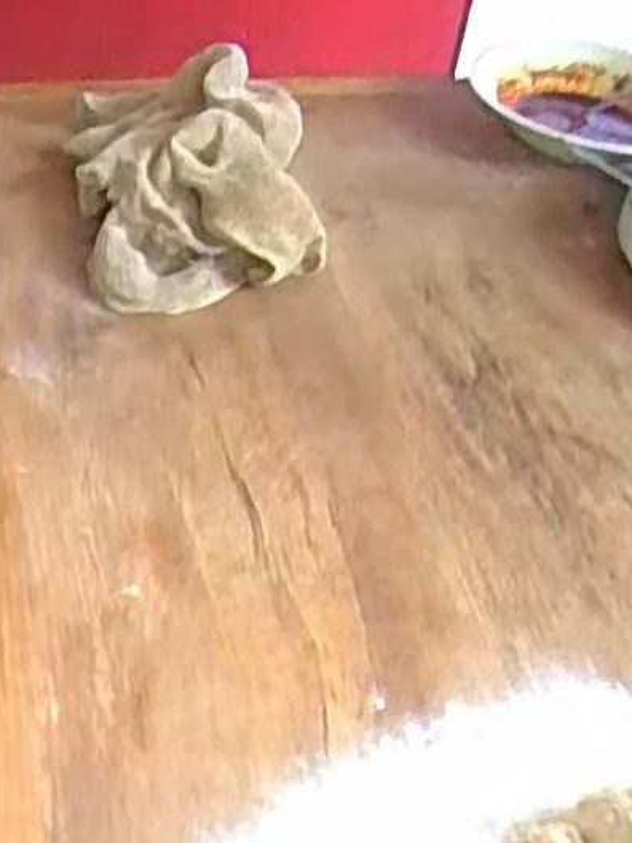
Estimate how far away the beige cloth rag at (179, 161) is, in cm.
84.5
